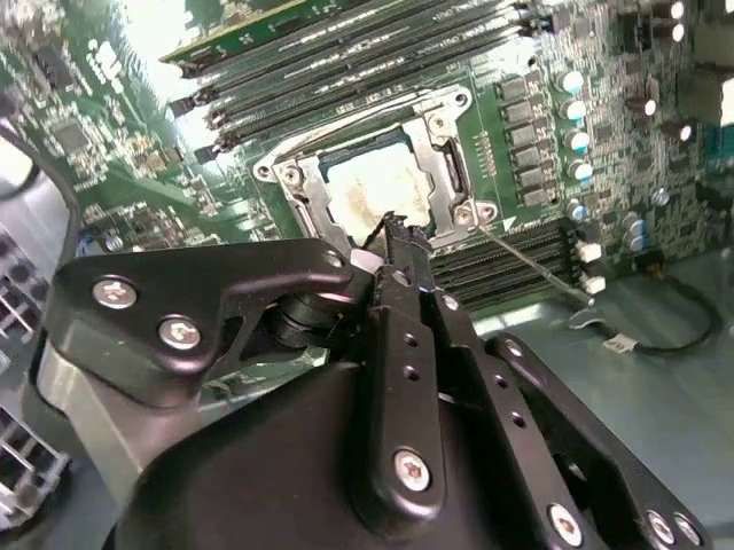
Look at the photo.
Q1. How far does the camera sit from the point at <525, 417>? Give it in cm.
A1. 8.5 cm

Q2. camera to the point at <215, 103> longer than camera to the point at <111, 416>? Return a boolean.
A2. True

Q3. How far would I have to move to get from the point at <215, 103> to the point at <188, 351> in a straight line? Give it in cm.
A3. 15.5 cm

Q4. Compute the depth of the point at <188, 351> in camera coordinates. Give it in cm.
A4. 6.8 cm

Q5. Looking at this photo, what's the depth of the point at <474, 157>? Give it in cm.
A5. 20.9 cm

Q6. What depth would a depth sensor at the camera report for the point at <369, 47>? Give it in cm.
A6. 18.4 cm

